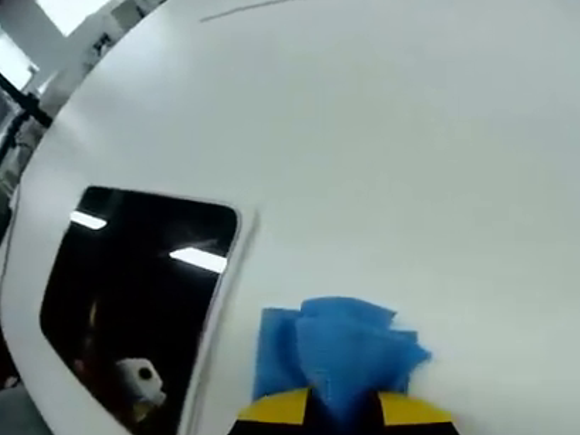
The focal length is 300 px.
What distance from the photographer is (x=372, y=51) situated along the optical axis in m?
0.22

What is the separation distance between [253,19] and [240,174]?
0.917 feet

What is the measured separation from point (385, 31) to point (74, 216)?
35.6 cm

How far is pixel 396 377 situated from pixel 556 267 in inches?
3.97

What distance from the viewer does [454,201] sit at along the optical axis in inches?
5.45

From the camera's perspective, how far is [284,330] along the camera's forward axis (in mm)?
118

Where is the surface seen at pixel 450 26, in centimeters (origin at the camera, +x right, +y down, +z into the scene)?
(14.3, -19.3, 21.5)

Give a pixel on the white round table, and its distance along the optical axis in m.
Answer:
[497,125], 0.151 m

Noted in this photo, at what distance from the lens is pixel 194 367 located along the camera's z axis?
14.0 centimetres

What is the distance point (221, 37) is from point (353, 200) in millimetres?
316

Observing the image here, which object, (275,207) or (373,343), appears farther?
(275,207)

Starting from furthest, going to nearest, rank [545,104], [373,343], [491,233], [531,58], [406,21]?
[406,21] > [531,58] > [545,104] > [491,233] > [373,343]

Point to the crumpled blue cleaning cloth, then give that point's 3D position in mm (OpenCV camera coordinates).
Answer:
(339, 354), at (17, 48, 96)

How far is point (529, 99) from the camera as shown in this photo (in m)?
0.15

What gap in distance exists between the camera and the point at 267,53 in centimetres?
26.8

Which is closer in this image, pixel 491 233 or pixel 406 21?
pixel 491 233

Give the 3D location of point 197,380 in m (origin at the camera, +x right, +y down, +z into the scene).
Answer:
(-0.052, 0.085, 0.138)

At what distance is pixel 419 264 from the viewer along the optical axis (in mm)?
131

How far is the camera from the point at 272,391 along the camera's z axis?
0.11 m
